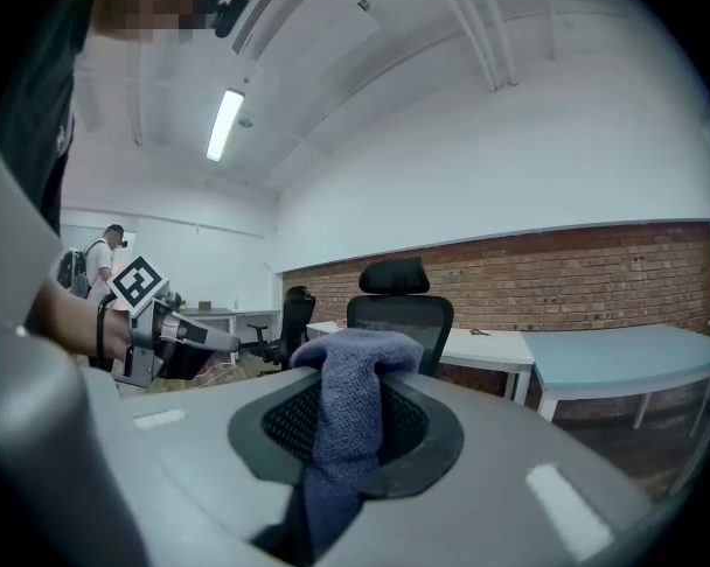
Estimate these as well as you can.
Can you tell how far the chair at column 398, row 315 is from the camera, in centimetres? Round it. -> 72 cm
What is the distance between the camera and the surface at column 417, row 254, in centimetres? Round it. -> 147 cm
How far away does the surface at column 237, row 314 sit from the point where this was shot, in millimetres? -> 2238 mm
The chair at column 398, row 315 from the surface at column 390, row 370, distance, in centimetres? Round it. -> 66 cm
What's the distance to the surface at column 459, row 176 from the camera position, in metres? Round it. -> 1.10 m
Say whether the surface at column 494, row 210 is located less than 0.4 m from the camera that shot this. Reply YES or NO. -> NO
